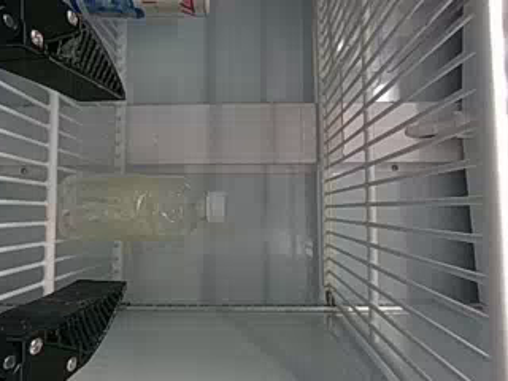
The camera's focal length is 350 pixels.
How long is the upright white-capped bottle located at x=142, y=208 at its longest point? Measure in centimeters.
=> 15
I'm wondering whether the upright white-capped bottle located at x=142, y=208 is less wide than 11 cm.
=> yep
